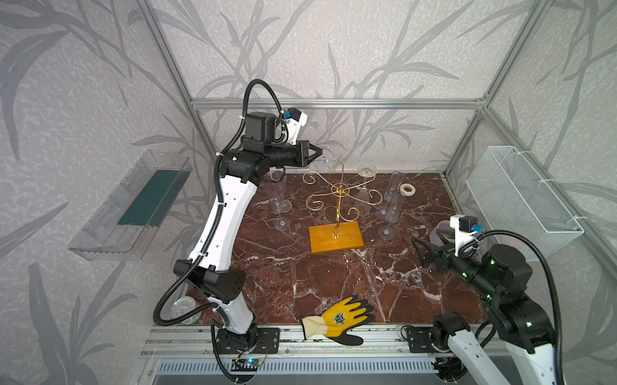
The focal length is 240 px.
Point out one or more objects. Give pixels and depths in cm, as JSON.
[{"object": "clear wine glass", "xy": [392, 196], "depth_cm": 100.1}, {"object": "clear wine glass", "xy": [386, 232], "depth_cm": 100.1}, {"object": "yellow wooden rack base", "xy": [328, 237], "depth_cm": 98.2}, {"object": "white tape roll", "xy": [410, 193], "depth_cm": 115.2}, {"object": "yellow black work glove", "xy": [353, 312], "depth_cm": 79.5}]
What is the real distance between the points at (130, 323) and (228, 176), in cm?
60.9
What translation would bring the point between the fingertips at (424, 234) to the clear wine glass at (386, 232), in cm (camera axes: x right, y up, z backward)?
-1.1, -5.3, -35.5
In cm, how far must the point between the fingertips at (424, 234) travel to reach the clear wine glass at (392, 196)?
36.9
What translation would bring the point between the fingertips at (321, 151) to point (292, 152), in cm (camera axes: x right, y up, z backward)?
-7.1, -1.7, 8.5
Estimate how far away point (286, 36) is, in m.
0.802
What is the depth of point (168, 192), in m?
0.671
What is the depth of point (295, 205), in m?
1.114
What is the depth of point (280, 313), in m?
0.808
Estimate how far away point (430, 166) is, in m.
1.266
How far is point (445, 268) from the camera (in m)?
0.566
